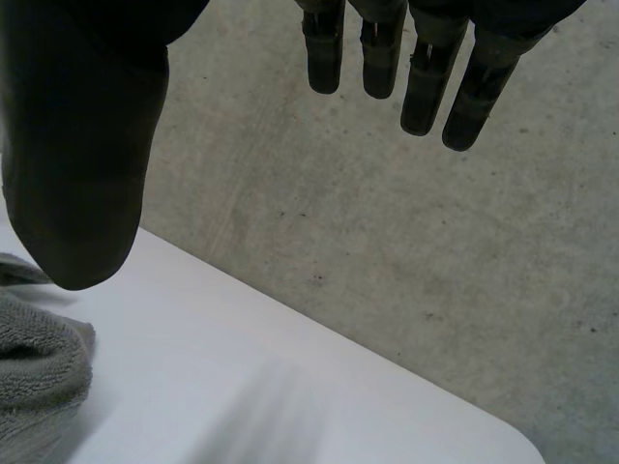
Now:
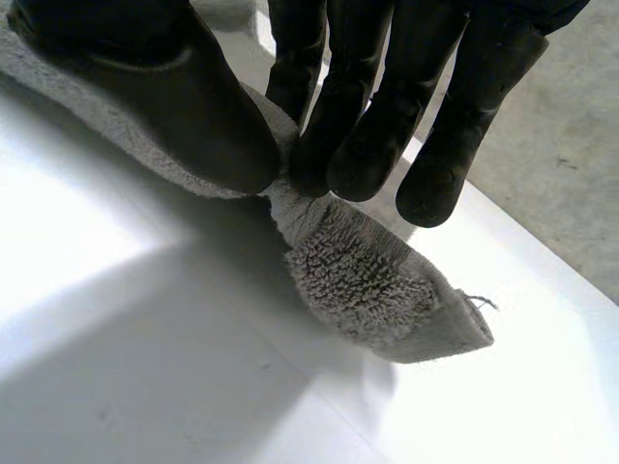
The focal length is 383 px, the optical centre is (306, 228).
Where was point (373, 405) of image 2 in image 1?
out of view
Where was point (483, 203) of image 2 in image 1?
[379, 369]
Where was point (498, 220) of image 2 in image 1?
[396, 384]
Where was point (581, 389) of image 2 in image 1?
out of view
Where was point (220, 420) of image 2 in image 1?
out of view
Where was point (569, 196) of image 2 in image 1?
[445, 343]
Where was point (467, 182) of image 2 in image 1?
[362, 347]
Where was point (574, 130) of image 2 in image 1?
[430, 290]
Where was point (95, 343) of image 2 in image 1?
out of view
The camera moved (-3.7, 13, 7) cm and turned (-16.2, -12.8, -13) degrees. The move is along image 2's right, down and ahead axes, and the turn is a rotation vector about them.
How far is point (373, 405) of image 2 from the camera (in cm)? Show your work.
Match in image 1: out of view, so can't triangulate
Estimated depth: about 17.9 cm
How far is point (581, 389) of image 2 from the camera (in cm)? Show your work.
Match in image 1: out of view, so can't triangulate
Estimated depth: about 30.6 cm
